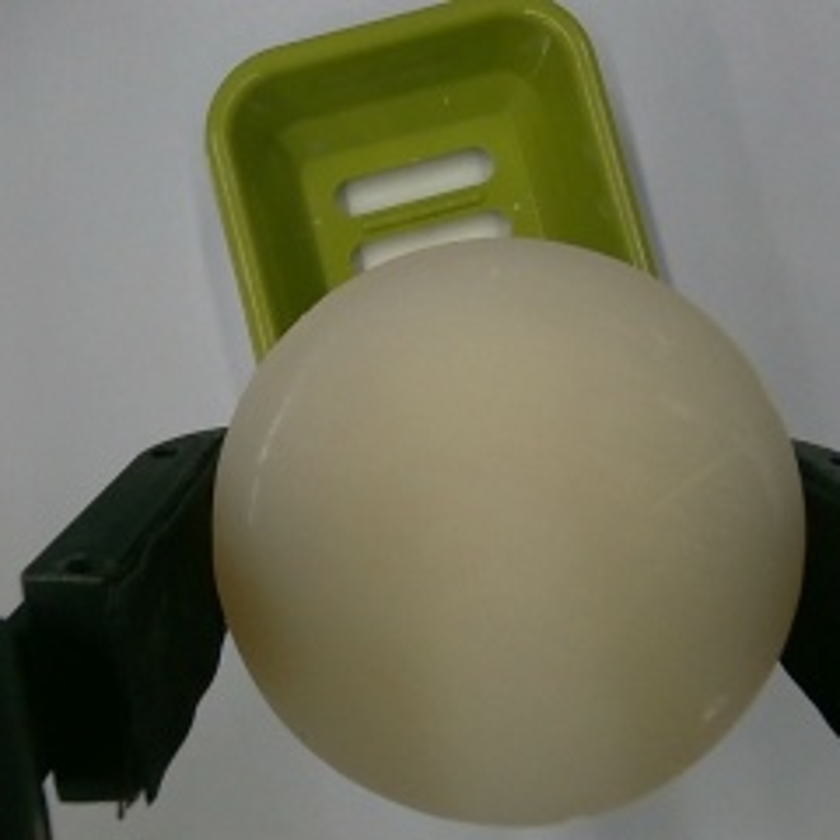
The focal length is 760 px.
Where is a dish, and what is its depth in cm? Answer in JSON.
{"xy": [428, 148], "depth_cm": 20.1}
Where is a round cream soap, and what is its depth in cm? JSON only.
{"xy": [512, 526], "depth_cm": 7.4}
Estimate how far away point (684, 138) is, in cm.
21.0
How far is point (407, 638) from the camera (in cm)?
7.6
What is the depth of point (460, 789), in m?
0.079
